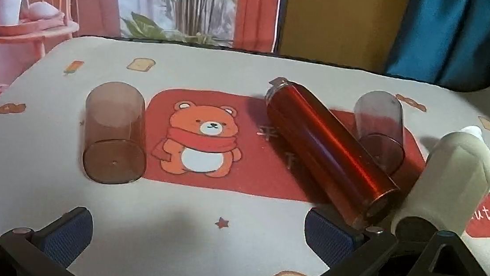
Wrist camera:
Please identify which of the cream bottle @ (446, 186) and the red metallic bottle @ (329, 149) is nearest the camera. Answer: cream bottle
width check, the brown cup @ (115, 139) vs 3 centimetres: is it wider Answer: yes
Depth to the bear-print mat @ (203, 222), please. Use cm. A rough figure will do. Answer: 30
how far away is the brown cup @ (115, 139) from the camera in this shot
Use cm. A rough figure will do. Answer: 30
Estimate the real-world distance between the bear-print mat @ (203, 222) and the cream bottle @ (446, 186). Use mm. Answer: 234
